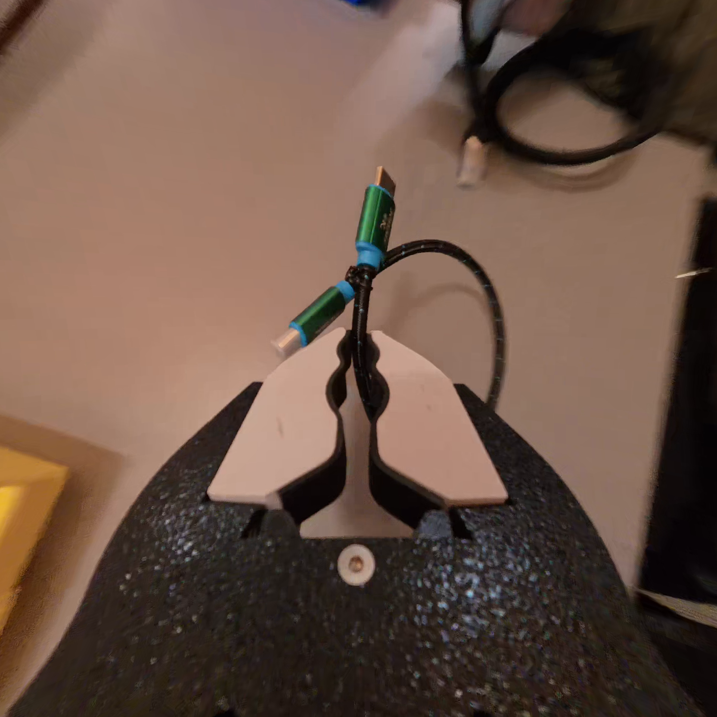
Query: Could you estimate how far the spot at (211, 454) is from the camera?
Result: About 7.1 cm from the camera.
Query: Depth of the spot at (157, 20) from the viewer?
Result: I'd say 26.3 cm.
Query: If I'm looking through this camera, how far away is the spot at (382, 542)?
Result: Around 5.2 cm.
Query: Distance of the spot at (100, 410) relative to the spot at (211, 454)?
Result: That's roughly 19.1 cm.
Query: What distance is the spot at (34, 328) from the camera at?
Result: Its depth is about 21.0 cm.
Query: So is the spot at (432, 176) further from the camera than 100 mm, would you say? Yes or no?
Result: yes
